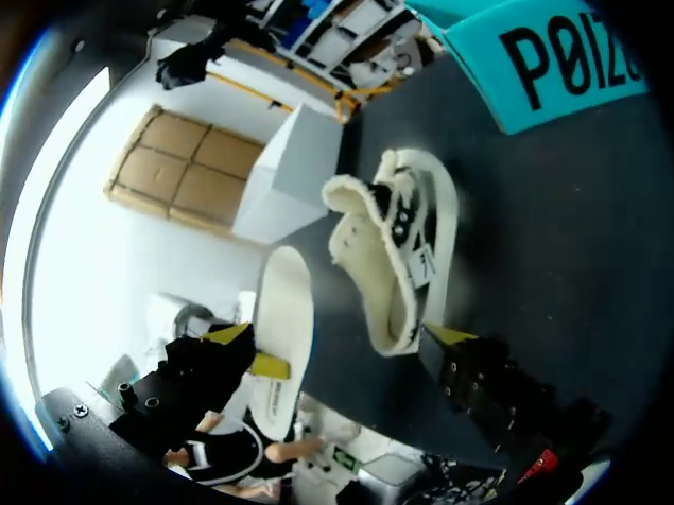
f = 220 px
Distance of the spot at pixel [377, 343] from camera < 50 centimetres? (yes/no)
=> yes
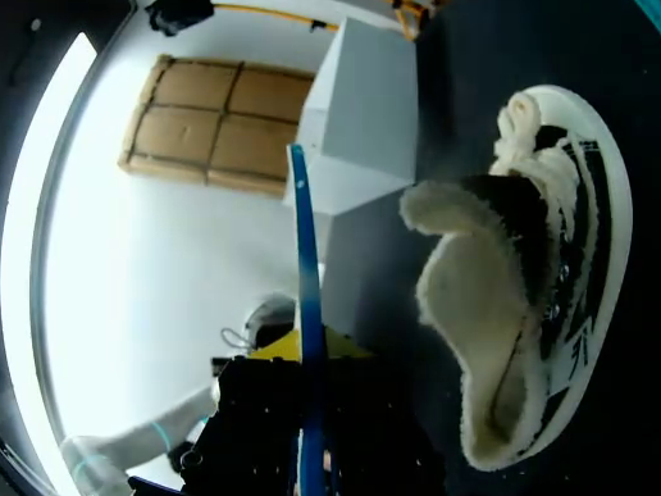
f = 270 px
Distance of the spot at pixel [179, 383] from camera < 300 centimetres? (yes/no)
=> yes
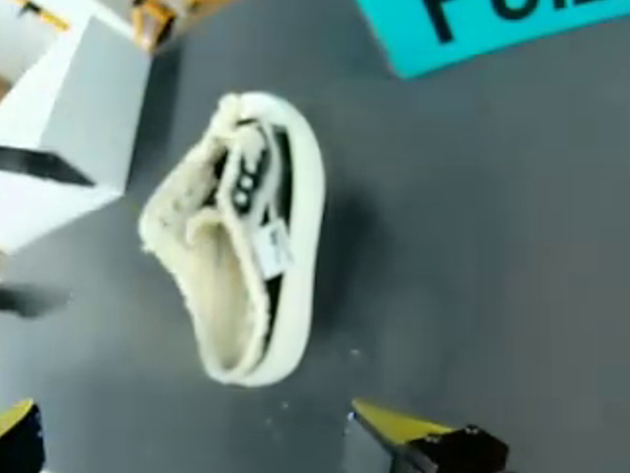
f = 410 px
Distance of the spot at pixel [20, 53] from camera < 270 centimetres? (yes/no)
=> yes
